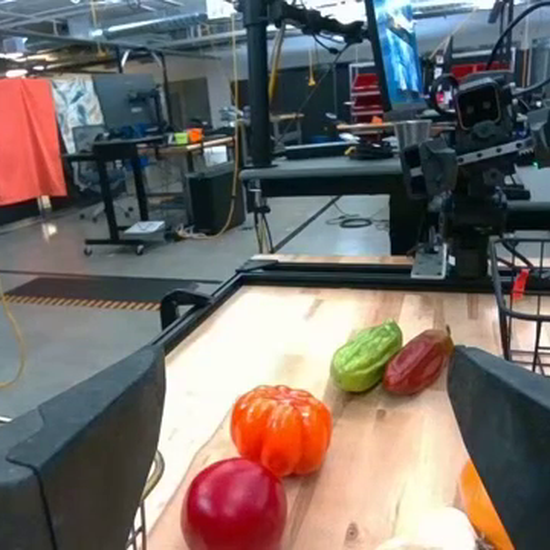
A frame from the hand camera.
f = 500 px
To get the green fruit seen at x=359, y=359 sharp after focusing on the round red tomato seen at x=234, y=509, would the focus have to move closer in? no
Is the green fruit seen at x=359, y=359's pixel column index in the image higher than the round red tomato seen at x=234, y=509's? yes
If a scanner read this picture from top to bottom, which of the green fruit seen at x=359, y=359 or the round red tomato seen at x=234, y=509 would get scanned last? the round red tomato
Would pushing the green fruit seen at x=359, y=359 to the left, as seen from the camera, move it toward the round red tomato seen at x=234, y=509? yes
